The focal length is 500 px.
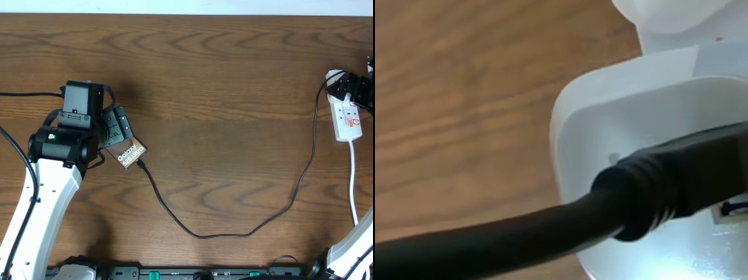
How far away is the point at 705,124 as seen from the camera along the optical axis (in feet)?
0.272

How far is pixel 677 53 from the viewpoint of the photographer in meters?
0.091

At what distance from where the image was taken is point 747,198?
8.4cm

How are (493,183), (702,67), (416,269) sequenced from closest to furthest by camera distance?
1. (416,269)
2. (702,67)
3. (493,183)

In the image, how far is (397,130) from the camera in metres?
0.223

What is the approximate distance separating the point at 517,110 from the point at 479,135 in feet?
0.070

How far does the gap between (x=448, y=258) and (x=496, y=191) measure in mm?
153

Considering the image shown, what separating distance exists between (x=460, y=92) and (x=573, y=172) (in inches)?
4.20

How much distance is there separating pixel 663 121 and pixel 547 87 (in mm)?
92

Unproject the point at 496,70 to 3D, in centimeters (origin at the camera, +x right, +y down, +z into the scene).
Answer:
(-2.3, -2.6, 18.8)

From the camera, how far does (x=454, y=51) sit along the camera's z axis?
198 mm

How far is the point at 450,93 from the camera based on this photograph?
7.99 inches

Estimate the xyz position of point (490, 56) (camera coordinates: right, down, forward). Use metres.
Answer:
(-0.025, -0.031, 0.188)

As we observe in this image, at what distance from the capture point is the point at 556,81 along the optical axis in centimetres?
17.3

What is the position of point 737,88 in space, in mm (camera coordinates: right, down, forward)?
(29, -8, 79)

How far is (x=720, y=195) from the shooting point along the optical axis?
59 mm

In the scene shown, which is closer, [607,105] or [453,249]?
[453,249]

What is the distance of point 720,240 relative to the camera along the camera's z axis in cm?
8.5

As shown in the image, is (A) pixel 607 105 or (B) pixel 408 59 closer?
(A) pixel 607 105

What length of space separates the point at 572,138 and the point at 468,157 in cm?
10.7

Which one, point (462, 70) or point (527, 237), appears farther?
point (462, 70)

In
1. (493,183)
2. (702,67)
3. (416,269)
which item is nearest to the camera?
(416,269)

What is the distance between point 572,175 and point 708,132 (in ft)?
0.122
